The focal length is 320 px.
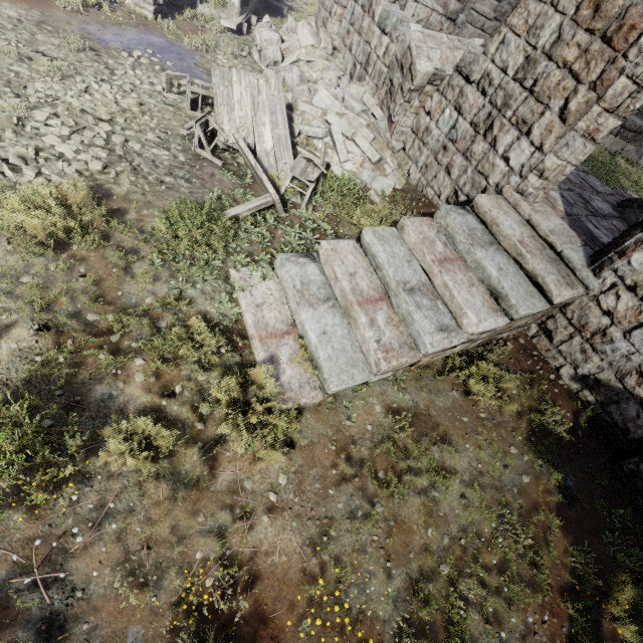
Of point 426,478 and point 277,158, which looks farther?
point 277,158

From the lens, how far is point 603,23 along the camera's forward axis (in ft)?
15.5

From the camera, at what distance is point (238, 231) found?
5.50 metres

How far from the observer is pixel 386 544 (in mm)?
3969

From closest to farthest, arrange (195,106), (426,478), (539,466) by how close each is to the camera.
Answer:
(426,478) → (539,466) → (195,106)

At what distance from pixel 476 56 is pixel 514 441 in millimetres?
7212

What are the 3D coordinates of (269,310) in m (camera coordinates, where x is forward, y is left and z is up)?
(4.90, 0.79, 0.16)

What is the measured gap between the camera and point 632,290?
15.9ft

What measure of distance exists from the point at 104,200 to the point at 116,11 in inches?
295

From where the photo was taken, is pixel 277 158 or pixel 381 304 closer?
pixel 381 304

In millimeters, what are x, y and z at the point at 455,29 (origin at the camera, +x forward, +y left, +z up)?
(11328, -4726, 10284)

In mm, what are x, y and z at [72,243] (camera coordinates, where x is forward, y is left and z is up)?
(4363, 3375, 1057)

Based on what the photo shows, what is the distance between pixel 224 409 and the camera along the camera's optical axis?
3859 millimetres

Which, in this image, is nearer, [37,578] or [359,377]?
[37,578]

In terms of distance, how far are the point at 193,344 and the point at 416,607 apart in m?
4.11

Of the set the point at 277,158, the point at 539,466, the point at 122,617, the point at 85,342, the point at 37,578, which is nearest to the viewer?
the point at 37,578

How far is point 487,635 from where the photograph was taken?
3703 millimetres

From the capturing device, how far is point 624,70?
15.1ft

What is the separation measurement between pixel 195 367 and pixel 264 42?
10619 mm

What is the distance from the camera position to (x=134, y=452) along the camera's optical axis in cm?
331

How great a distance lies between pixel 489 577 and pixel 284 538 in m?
2.62

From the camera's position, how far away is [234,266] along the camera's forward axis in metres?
5.16

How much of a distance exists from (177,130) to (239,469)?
6.58 metres
